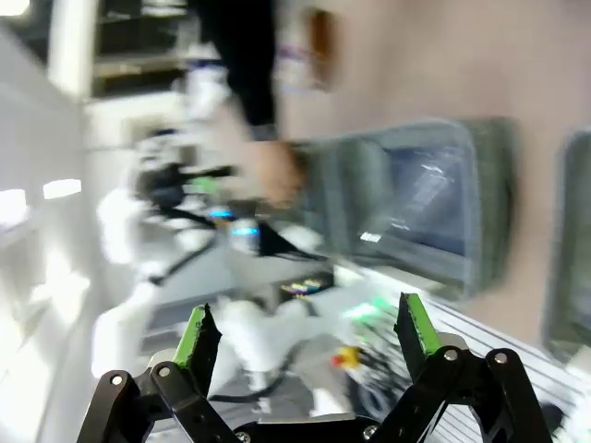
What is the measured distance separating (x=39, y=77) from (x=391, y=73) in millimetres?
3805

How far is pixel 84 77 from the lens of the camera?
3646mm

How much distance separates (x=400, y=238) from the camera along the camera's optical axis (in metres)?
0.562

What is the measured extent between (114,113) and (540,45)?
5.204 meters

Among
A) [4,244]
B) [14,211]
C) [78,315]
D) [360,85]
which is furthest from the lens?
[78,315]

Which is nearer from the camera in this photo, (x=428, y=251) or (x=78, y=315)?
(x=428, y=251)

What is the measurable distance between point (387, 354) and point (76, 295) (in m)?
3.558

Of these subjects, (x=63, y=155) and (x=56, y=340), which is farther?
(x=63, y=155)

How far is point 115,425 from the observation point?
0.254ft

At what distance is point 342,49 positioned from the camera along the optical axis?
0.629 metres

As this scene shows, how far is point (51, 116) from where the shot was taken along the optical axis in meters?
2.990

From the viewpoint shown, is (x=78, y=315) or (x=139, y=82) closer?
(x=78, y=315)

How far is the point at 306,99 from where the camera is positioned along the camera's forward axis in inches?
31.94

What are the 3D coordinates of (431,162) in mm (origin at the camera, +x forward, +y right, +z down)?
(466, 201, -96)

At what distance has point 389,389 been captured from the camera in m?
0.858

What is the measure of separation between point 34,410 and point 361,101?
2640 millimetres

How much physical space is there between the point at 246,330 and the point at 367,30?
0.701 meters

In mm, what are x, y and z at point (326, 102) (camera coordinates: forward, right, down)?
(726, 69, -282)

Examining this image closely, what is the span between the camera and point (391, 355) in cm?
85.3

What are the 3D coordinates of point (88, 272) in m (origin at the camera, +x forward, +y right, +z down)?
(3.731, -2.659, 0.576)

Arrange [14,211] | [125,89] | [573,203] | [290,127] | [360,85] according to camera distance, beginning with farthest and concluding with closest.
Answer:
[125,89]
[14,211]
[290,127]
[360,85]
[573,203]

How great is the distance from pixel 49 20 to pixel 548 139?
5.275 metres

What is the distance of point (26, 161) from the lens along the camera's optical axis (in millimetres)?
2343
